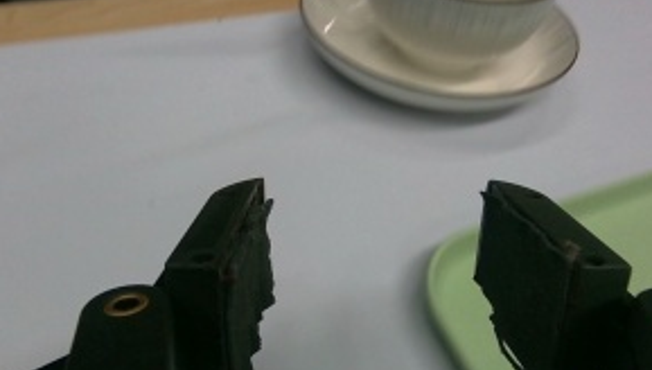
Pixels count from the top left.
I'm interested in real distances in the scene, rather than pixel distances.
Now find how far pixel (150, 350) is from pixel (447, 204).
It's about 210 mm.
For this image, determine the depth of pixel (68, 53).
Roughly 318 mm from the viewpoint.
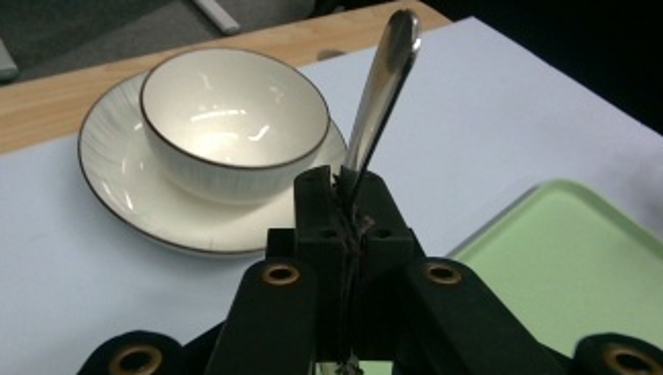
Now find how far pixel (111, 318) is from pixel (178, 164).
It's about 93 mm.
For this image, determine the depth of pixel (111, 318).
Roughly 232 mm from the viewpoint.
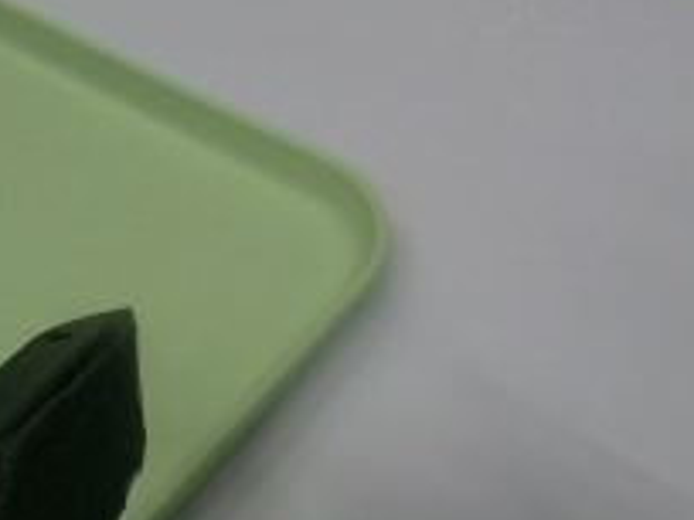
Now find how far pixel (113, 249) is from pixel (311, 276).
It's about 53 mm.
For this image, determine the depth of pixel (32, 45).
Roughly 252 mm from the viewpoint.
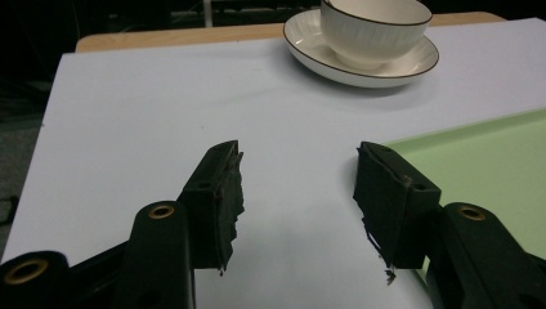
Now find how far pixel (202, 192) is from pixel (448, 49).
It's about 459 mm.
For this image, determine the depth of pixel (457, 140).
Roughly 255 mm from the viewpoint.
